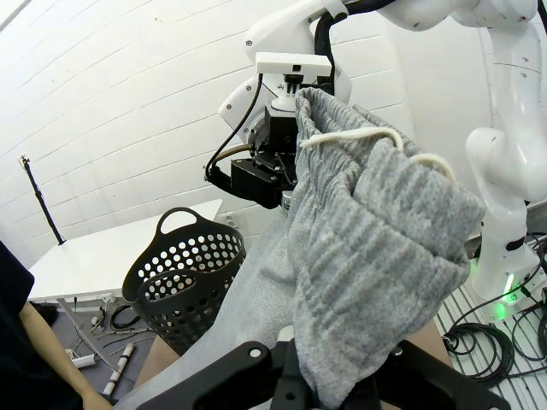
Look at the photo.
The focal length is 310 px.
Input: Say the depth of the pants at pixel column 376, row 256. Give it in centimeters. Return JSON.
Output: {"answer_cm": 7.6}
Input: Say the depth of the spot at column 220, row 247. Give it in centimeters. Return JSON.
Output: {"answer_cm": 63.5}
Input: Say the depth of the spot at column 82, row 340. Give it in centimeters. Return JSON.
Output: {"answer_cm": 192.6}
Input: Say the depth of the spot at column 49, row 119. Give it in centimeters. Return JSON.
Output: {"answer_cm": 163.8}
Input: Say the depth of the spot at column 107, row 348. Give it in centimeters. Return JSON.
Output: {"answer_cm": 175.6}
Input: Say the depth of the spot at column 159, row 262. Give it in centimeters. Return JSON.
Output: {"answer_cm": 61.2}
